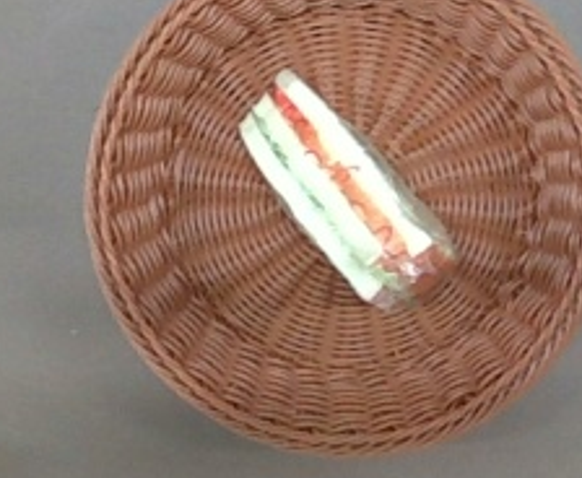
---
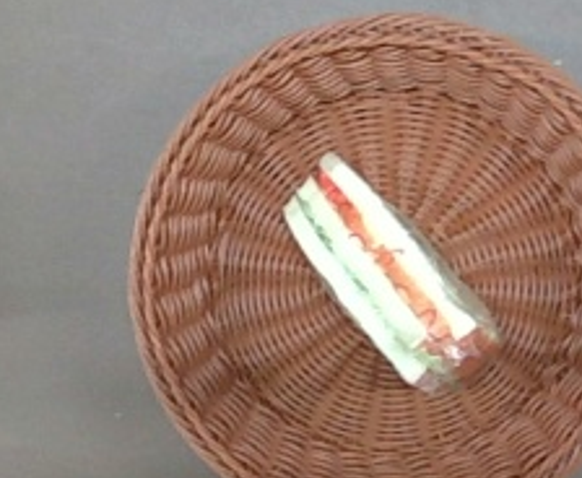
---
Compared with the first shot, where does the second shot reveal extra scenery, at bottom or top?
top
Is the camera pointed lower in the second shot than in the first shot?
no
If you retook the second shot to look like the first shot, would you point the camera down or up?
down
